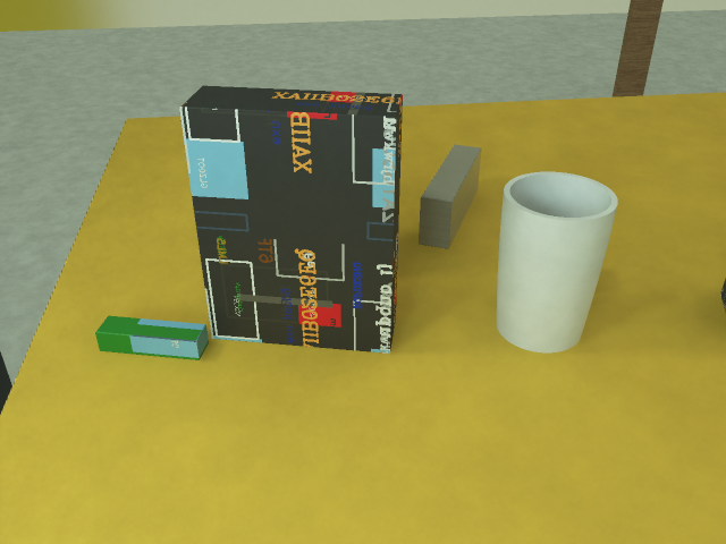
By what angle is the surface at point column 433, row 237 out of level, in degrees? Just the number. 90
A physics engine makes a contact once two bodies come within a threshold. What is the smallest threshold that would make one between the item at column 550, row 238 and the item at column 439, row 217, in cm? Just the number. 10.5
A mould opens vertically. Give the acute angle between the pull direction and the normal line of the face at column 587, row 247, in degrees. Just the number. 88
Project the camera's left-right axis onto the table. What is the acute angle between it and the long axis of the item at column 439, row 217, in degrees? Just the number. 71
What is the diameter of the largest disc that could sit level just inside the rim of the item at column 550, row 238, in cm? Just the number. 7.5
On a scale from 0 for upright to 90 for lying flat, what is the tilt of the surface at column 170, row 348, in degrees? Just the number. 0
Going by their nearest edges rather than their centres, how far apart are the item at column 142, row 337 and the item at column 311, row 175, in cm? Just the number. 0.6
